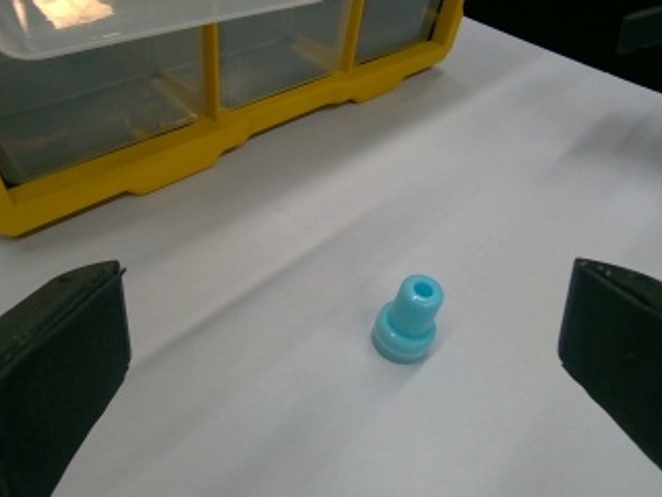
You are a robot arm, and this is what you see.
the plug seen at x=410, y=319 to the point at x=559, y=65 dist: 0.411 m
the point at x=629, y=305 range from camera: 0.077 m
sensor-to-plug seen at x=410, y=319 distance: 0.187 m
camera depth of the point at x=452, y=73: 0.422 m
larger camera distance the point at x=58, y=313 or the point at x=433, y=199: The point at x=433, y=199
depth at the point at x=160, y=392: 0.172 m
